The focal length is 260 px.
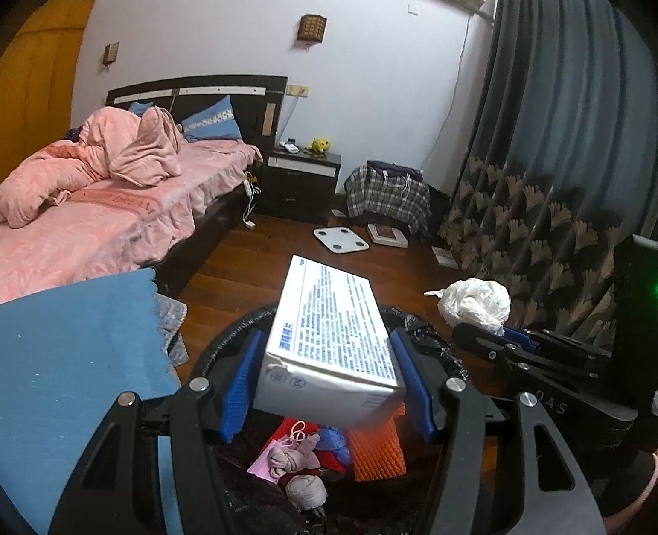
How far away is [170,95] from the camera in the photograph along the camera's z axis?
5.184 feet

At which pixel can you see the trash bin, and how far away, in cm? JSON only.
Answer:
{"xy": [429, 336], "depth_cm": 33.8}

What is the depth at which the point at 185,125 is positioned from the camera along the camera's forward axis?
61.38 inches

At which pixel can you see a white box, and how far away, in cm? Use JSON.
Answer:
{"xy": [330, 332], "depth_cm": 10.3}

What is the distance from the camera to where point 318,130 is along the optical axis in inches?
72.08

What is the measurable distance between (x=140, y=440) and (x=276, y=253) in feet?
4.696

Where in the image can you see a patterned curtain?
(561, 182)

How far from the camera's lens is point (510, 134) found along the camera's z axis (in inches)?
45.56

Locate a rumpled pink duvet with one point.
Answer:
(113, 161)

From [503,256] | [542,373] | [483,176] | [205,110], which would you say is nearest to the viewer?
[542,373]

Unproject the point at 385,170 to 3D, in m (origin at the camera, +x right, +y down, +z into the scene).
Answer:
(0.399, -0.690, 1.754)

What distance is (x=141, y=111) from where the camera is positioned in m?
1.525

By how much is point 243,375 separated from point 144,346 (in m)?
0.288

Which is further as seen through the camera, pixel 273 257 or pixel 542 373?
pixel 273 257

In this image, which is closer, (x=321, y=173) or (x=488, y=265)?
(x=488, y=265)

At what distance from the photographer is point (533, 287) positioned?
0.944 meters

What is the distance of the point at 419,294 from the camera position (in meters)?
1.398

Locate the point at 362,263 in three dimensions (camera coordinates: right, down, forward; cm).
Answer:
(19.9, -2.3, 153.7)

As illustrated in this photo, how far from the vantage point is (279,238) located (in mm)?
1597

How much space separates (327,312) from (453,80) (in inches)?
90.73

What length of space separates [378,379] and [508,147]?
1.727 meters

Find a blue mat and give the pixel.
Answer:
(66,353)
